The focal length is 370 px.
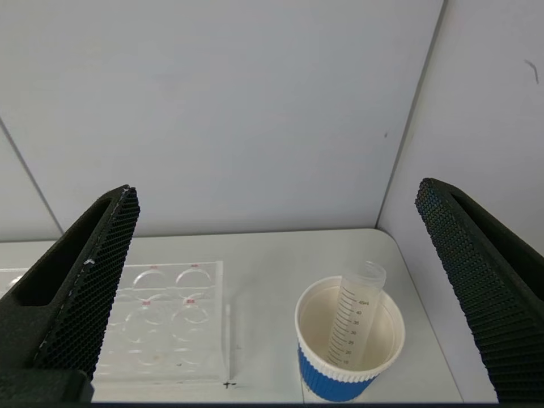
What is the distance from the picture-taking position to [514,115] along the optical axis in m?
0.244

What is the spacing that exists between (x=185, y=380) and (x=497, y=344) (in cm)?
29.3

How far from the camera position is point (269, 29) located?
0.309 meters

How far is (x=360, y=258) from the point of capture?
0.428 m

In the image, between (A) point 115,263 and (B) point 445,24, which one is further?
(B) point 445,24

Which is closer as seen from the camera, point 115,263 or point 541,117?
point 115,263

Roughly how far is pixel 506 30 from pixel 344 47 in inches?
4.76

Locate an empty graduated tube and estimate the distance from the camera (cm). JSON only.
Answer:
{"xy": [357, 312], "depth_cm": 28.4}

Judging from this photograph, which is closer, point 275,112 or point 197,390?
point 197,390

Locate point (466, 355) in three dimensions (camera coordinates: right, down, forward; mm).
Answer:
(158, 124, 309)

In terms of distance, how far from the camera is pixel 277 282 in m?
0.400

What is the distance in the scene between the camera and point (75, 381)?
0.061 metres

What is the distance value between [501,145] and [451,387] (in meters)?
0.209

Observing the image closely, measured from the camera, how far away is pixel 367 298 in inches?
11.26

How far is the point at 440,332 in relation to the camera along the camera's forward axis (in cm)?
34.9

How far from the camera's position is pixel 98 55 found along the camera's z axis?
306 millimetres

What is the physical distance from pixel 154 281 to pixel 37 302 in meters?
0.249

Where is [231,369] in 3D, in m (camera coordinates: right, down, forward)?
(-0.037, 0.149, 0.328)
